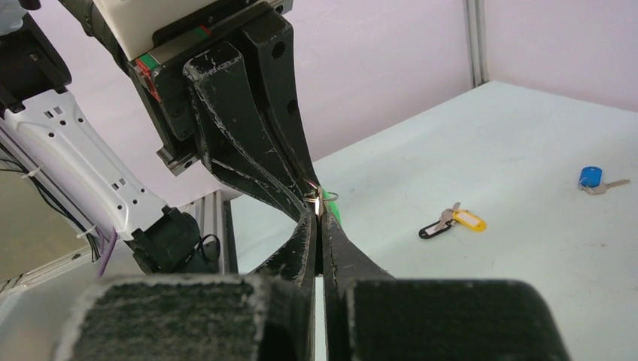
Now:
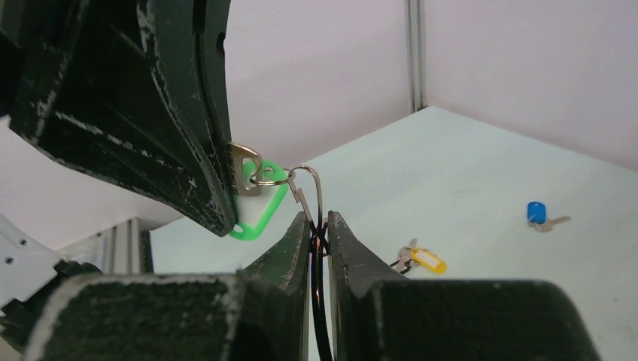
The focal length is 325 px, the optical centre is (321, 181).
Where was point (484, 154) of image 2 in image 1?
[543, 124]
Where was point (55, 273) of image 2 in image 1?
[162, 214]
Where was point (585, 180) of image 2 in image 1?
out of view
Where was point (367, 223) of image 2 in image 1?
[415, 190]
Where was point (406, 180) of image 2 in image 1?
[457, 151]
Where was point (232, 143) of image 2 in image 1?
moved
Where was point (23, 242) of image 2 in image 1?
[142, 190]
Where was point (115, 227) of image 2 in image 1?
[204, 197]
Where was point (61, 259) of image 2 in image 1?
[166, 205]
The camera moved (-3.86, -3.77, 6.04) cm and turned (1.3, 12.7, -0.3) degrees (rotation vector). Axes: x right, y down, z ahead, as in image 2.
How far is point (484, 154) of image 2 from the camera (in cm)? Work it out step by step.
Match in image 1: (543, 124)
Lens distortion: small
Without the rotation = (543, 124) rotated by (-1.3, -12.7, 0.3) degrees = (450, 138)
Parallax in x = 450 - 484 = -34 px
Pixels from centre = 450 - 321 = 129 px
Depth = (focal length · move right - pixels from centre · move ahead) / parallax = (325 · (-3.86) - 129 · 6.04) / (-34) = (-1254.5 - 779.16) / (-34) = -2033.66 / (-34) = 59.8 cm
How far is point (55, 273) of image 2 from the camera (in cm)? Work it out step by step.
Match in image 1: (162, 214)
Lens distortion: small
Without the rotation = (162, 214) rotated by (-1.3, -12.7, 0.3) degrees = (59, 226)
Parallax in y = 226 - 273 = -47 px
Pixels from centre = 226 - 181 = 45 px
Depth = (focal length · move down - pixels from centre · move ahead) / parallax = (325 · (-3.77) - 45 · 6.04) / (-47) = (-1225.25 - 271.8) / (-47) = -1497.05 / (-47) = 31.9 cm
